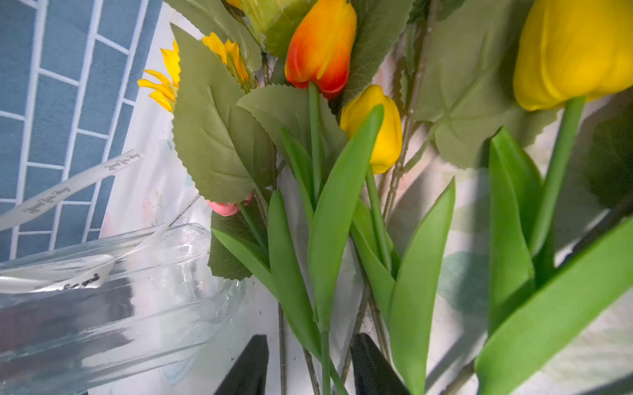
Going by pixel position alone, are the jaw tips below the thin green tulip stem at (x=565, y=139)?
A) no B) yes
B
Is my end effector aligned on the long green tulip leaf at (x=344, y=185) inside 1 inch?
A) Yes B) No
B
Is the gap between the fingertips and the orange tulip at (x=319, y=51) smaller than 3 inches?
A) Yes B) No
B
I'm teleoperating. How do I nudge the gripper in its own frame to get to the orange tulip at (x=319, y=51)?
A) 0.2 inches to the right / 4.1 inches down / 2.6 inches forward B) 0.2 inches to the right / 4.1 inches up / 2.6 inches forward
B
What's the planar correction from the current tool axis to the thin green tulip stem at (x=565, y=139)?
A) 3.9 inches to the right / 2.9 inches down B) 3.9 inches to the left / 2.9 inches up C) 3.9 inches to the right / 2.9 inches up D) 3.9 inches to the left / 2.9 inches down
C
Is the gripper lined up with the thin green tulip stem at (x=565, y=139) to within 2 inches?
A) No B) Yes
A
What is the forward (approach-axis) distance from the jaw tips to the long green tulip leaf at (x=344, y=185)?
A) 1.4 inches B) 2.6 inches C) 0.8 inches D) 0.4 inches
A
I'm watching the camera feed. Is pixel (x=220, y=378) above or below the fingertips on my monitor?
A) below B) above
A
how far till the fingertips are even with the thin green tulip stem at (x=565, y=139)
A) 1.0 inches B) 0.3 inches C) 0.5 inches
A
